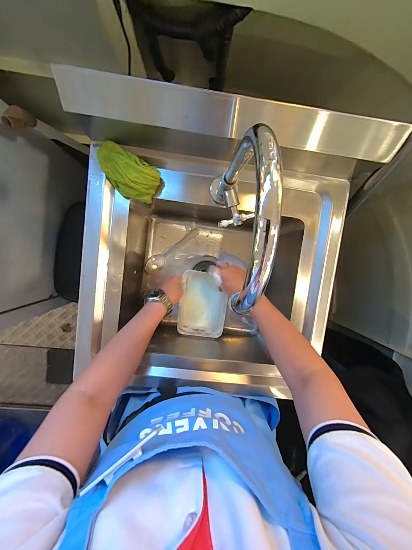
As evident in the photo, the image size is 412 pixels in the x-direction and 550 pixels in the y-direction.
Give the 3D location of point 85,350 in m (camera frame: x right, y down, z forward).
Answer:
(-0.239, 0.150, 0.428)

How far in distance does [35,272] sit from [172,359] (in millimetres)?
541

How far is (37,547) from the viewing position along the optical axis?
0.505 ft

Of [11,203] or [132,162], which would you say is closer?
[132,162]

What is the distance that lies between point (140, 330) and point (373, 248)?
722 millimetres

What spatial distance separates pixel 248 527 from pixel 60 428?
22.5cm

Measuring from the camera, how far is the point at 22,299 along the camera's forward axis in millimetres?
657

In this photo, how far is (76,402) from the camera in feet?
0.922

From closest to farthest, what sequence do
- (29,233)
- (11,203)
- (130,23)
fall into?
(130,23)
(11,203)
(29,233)

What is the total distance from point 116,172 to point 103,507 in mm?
424

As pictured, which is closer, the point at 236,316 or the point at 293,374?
the point at 293,374

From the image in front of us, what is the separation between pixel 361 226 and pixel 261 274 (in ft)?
2.282

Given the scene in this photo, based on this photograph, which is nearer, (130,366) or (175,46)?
(130,366)

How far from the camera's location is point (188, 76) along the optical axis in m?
0.474

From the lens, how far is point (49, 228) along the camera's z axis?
2.417 feet

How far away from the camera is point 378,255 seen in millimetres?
663

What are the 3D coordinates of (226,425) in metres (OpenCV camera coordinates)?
(0.030, 0.217, 0.311)

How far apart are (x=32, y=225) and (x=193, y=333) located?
569mm

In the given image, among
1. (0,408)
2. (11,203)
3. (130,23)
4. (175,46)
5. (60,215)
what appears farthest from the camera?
(0,408)

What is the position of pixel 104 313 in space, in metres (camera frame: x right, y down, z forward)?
(-0.203, 0.076, 0.430)

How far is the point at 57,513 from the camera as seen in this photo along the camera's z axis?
180 millimetres

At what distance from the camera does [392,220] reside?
1.849 feet

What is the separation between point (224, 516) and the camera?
0.572 feet
